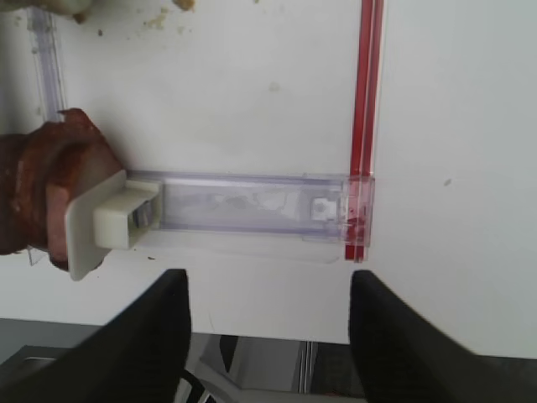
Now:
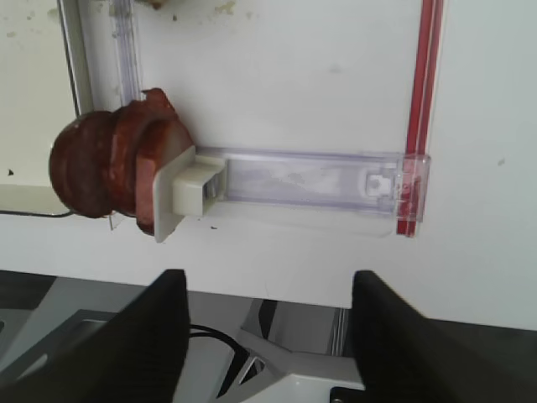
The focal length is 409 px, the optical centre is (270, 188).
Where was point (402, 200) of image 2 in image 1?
[348, 224]
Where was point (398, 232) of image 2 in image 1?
[347, 257]
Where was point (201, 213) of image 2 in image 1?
[127, 245]
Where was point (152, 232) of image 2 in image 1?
[67, 269]
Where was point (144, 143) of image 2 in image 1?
[56, 170]
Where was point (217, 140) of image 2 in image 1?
[152, 163]
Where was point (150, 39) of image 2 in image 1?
[74, 55]
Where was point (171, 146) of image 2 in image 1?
[91, 172]
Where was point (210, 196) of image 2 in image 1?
[141, 225]
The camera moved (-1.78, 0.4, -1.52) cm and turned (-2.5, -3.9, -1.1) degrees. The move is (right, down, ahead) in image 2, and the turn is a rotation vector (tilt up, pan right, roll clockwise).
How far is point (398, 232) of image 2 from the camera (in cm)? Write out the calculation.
Match in image 1: (347, 257)
Lens distortion: small
With the camera's turn undone = (347, 257) rotated by (2.5, 3.9, 1.1) degrees = (374, 241)
Disparity in x = 374 − 398 = -24 px
Pixels from centre = 374 − 270 = 104 px
Depth = (focal length × move right − pixels from centre × move ahead) / disparity = (409 × (-1.78) − 104 × (-1.52)) / (-24) = (-728.02 − (-158.08)) / (-24) = -569.94 / (-24) = 23.7 cm
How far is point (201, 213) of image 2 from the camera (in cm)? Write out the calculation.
Match in image 1: (127, 245)
Lens distortion: small
With the camera's turn undone = (127, 245) rotated by (2.5, 3.9, 1.1) degrees = (157, 223)
Disparity in x = 157 − 201 = -44 px
Pixels from centre = 157 − 270 = -113 px
Depth = (focal length × move right − pixels from centre × move ahead) / disparity = (409 × (-1.78) − (-113) × (-1.52)) / (-44) = (-728.02 − 171.76) / (-44) = -899.78 / (-44) = 20.4 cm
